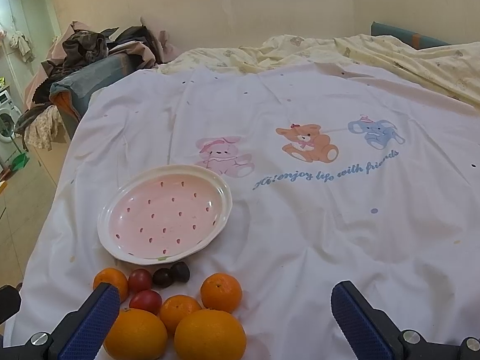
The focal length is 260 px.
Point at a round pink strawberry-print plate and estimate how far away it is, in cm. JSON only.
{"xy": [111, 221], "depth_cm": 35.7}
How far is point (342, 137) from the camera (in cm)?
44.8
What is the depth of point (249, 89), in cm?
67.6
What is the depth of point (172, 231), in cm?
35.6
